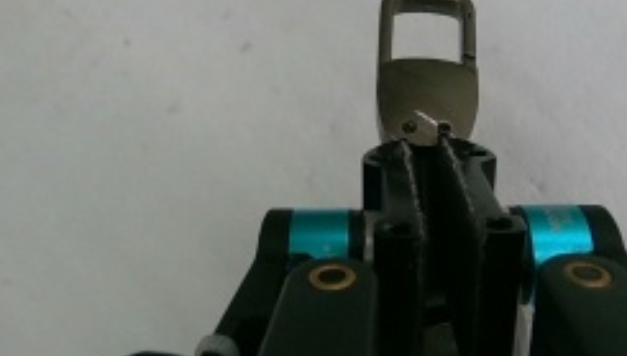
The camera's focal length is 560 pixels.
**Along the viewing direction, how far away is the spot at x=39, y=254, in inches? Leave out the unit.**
7.7

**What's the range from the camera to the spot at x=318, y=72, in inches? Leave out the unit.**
7.5

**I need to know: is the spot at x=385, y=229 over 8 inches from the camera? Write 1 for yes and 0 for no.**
0

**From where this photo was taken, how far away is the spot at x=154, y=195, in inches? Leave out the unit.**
7.6

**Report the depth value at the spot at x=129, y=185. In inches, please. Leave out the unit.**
7.7

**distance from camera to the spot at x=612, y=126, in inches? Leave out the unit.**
6.6

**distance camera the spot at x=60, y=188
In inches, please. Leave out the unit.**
7.9

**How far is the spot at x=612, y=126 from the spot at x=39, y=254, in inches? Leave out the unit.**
7.6

